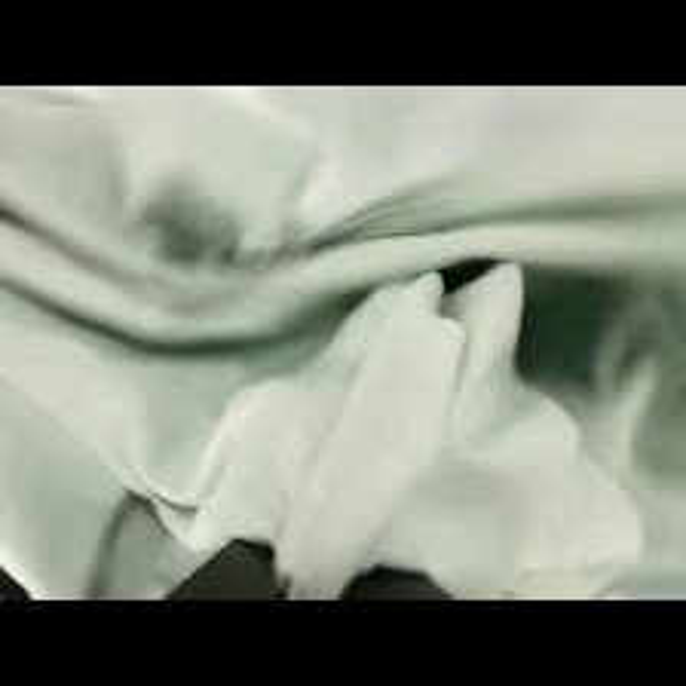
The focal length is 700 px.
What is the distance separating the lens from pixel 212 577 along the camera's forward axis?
0.141 m

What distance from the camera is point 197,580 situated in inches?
5.45

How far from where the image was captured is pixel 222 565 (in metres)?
0.147
